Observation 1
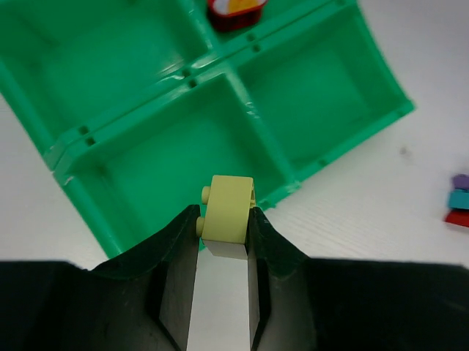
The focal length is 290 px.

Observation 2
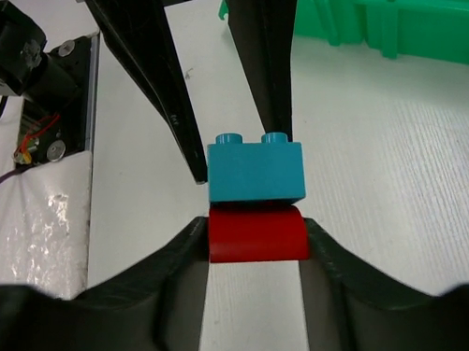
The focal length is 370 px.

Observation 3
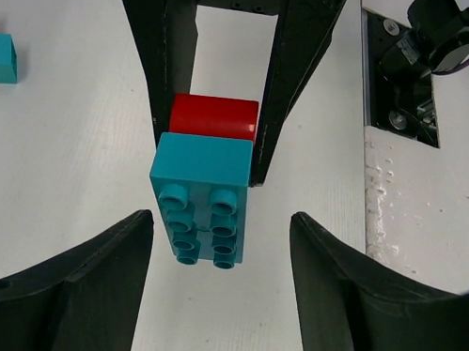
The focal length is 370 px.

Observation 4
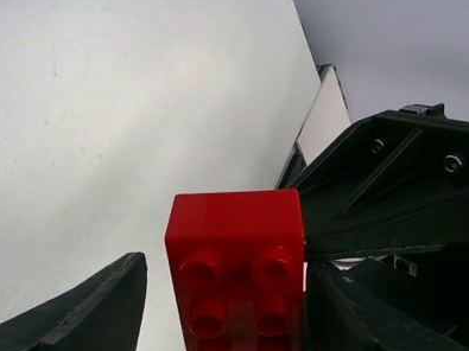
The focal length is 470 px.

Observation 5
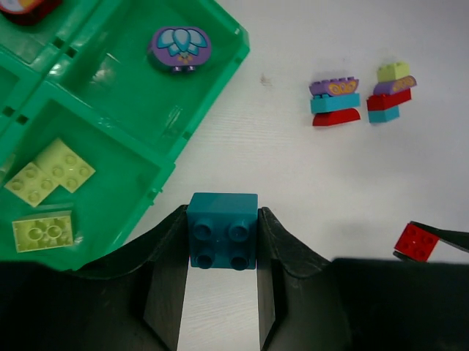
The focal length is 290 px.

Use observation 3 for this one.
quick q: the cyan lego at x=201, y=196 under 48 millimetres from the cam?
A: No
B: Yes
A: No
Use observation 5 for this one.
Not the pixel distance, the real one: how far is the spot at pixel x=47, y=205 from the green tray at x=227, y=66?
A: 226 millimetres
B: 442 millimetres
A: 226 millimetres
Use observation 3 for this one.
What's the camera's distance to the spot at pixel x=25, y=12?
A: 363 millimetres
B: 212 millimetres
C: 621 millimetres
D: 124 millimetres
A: 363 millimetres
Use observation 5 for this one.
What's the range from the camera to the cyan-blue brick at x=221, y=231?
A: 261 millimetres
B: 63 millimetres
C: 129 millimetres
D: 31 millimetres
C: 129 millimetres
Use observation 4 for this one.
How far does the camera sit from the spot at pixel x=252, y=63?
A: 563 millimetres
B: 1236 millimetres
A: 563 millimetres
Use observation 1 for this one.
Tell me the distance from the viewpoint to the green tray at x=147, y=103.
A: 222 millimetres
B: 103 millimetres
A: 222 millimetres
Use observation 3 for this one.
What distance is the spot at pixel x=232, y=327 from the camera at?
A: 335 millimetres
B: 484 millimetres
A: 335 millimetres
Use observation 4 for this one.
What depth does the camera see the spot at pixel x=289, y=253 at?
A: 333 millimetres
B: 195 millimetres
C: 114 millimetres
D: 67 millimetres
C: 114 millimetres
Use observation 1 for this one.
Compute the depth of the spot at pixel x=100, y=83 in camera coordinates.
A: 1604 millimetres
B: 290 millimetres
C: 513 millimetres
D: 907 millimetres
B: 290 millimetres
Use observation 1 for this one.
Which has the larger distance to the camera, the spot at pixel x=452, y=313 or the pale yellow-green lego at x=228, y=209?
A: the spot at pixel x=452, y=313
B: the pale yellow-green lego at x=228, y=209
B: the pale yellow-green lego at x=228, y=209
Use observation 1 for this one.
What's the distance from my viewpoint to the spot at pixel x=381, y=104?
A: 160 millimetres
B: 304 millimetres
B: 304 millimetres
